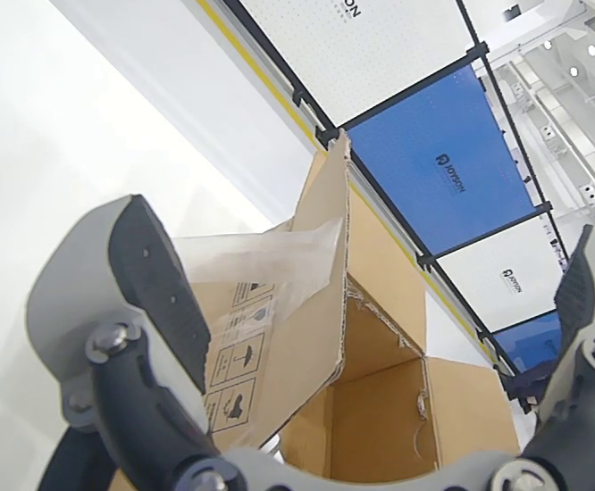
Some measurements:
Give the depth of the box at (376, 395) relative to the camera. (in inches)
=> 23.5in
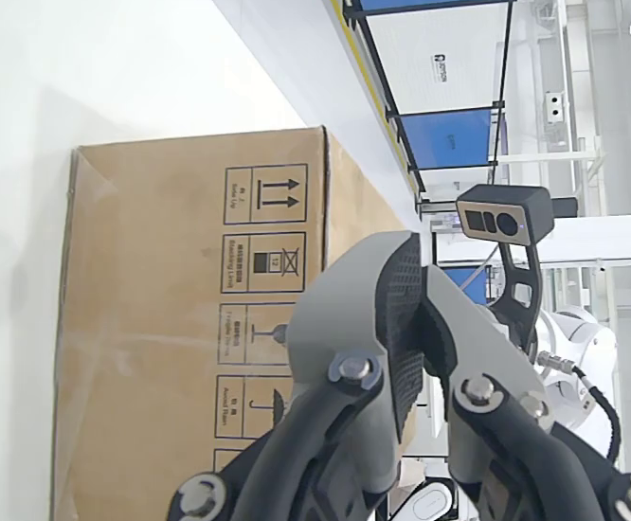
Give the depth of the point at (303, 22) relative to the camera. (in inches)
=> 95.5in
